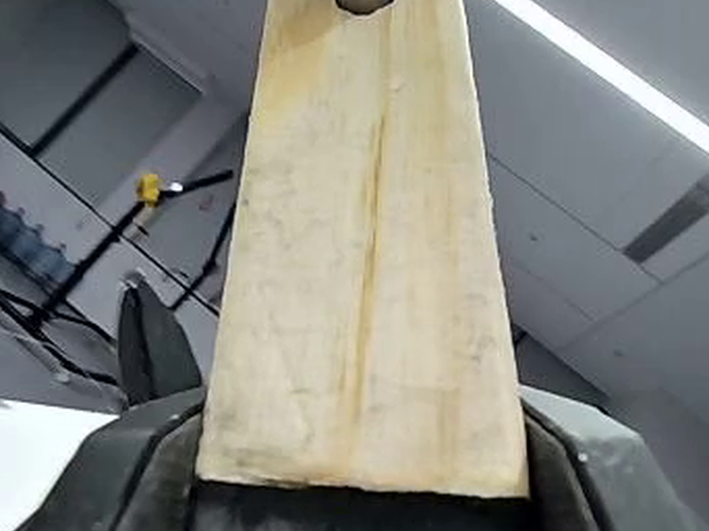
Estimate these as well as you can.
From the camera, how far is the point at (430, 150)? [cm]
10.0
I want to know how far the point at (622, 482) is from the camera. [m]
0.060
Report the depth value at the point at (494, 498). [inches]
2.7
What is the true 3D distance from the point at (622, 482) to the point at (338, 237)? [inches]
2.0
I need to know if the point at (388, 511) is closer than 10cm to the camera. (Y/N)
Y
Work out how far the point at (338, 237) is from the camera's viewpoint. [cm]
9.2
